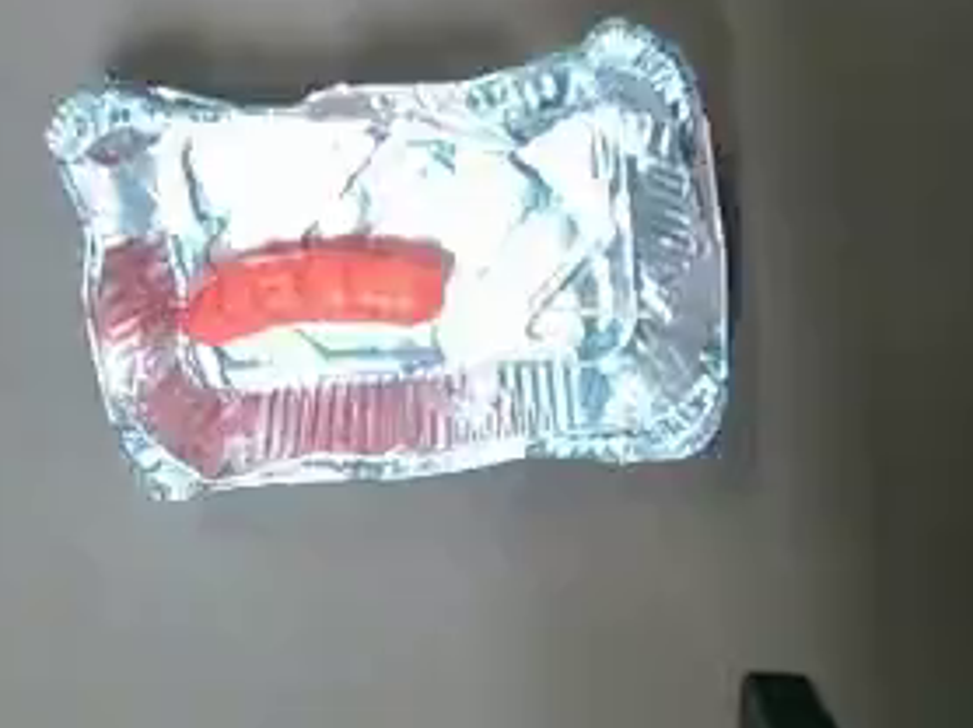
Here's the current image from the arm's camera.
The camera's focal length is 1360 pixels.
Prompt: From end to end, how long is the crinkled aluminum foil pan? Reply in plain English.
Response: around 225 mm

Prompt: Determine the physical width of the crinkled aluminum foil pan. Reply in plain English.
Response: roughly 141 mm

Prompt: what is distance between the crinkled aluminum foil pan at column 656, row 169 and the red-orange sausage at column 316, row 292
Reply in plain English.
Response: My estimate is 133 mm.

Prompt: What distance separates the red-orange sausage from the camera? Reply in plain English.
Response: The camera is 510 mm from the red-orange sausage.

